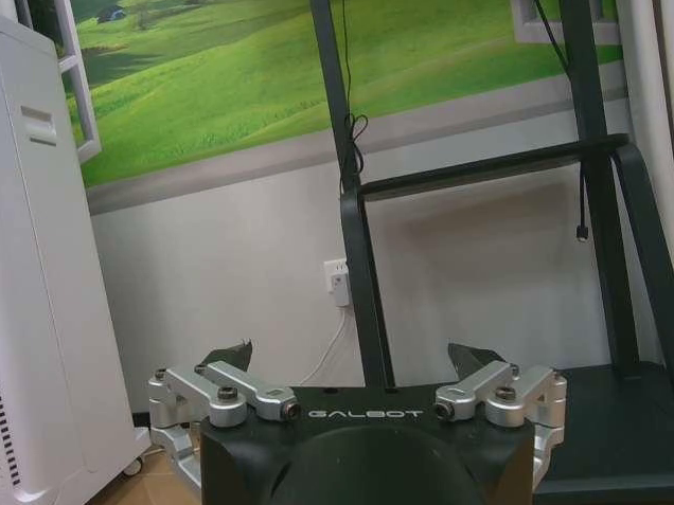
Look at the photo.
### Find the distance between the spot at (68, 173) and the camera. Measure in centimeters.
Roughly 91.5cm from the viewpoint.

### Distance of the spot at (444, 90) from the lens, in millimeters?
Estimated at 1014mm.

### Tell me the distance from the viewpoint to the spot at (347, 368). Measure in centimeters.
112.2cm.

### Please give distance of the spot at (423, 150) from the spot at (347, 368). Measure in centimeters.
Just about 60.6cm.

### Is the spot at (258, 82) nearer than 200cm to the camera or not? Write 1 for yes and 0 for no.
1

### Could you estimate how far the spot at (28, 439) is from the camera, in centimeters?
The depth is 72.8cm.

